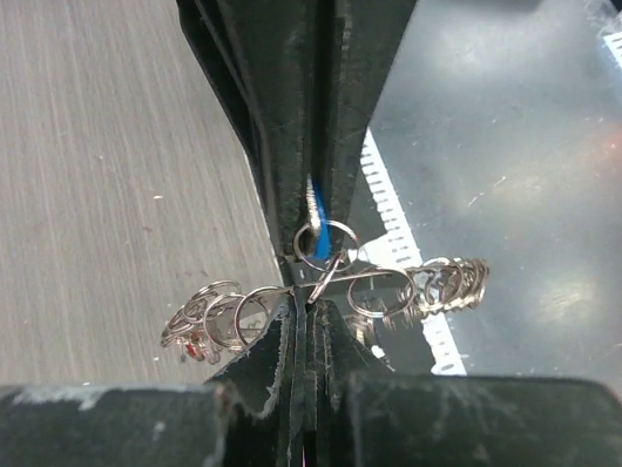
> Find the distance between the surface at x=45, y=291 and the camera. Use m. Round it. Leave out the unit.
0.42
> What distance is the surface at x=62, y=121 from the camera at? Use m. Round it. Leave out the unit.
0.49
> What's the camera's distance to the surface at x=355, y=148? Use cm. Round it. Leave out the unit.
11
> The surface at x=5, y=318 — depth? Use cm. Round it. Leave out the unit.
41
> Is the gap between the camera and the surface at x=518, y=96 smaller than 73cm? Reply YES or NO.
YES
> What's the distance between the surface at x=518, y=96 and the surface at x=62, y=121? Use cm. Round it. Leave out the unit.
50
